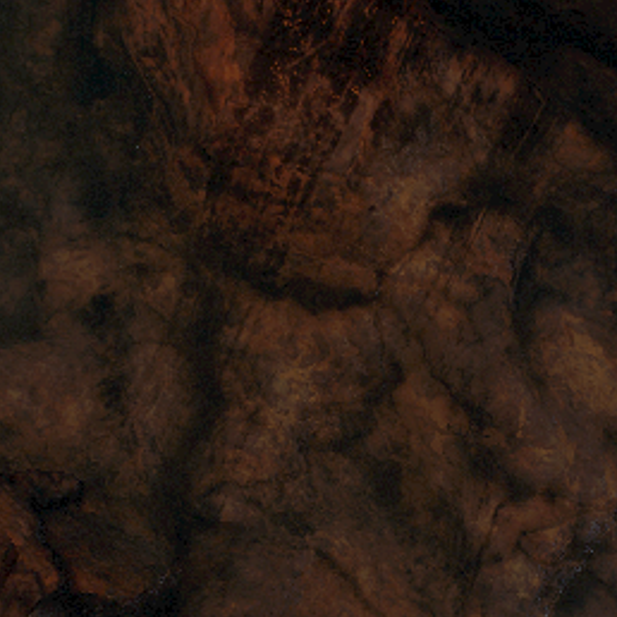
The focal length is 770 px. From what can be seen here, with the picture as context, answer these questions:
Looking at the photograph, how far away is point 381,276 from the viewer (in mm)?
5333

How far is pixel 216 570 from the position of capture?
4.69 metres

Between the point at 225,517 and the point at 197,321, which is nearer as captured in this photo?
the point at 225,517

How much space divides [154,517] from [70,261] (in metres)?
2.21

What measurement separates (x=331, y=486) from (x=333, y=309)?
4.67ft

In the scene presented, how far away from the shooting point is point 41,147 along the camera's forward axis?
667 cm

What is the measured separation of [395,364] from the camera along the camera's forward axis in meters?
5.73

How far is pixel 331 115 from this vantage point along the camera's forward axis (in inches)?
190

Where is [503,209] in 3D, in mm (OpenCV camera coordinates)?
(1460, -713, 5682)

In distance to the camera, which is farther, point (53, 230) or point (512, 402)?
point (53, 230)

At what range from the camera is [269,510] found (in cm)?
527

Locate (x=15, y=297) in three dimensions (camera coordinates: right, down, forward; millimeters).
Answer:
(-2355, -4, 7172)

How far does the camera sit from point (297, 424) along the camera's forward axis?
5721 mm

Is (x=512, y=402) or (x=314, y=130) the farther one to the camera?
(x=512, y=402)

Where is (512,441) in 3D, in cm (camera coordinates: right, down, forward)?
(149, 97, 533)

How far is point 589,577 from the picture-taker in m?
6.10

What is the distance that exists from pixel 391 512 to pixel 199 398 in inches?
67.5

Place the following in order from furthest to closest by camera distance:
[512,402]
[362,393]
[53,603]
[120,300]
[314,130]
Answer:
[120,300], [362,393], [512,402], [314,130], [53,603]

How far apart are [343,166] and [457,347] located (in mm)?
1552

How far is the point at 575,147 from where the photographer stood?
5.12 metres

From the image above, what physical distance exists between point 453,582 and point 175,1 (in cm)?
425

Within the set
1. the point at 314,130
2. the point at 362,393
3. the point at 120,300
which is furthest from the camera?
the point at 120,300

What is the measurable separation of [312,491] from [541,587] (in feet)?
6.24
